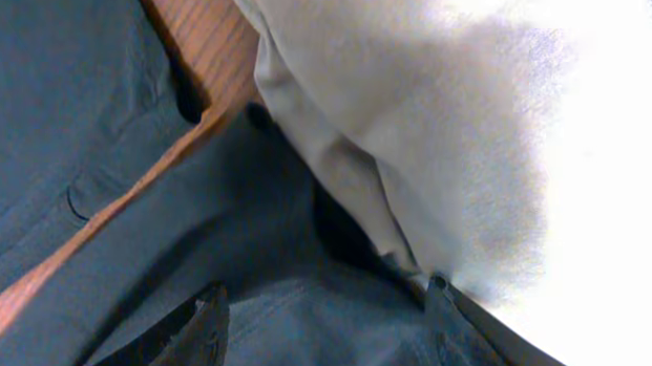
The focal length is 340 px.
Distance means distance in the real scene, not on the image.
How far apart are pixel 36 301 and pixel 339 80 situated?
177mm

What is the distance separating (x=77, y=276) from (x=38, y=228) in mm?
27

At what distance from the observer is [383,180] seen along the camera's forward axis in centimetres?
8.6

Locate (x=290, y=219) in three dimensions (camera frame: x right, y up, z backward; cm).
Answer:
(-1.2, -1.2, -11.3)

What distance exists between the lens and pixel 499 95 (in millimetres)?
69

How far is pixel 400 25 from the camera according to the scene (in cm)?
6.9

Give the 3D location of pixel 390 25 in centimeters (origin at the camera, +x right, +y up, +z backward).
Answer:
(1.3, 3.2, -6.9)

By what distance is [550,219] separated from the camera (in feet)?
0.243

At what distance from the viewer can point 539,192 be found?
0.072m

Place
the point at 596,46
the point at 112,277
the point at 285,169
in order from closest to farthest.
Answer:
the point at 596,46, the point at 285,169, the point at 112,277

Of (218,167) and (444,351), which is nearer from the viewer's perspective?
(444,351)

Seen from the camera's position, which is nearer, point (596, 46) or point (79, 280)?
point (596, 46)

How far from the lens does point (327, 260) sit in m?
0.114

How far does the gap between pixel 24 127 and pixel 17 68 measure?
0.023m

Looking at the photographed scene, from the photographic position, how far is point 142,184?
12.8 centimetres

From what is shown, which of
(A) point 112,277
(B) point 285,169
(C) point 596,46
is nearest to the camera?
(C) point 596,46

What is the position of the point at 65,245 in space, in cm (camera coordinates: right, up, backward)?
(-11.2, -2.7, -14.5)

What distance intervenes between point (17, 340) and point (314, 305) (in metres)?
0.158

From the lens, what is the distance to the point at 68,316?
15.1cm

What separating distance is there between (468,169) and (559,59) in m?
0.027

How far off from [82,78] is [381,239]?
124 millimetres

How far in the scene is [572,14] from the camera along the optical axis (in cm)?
6.3
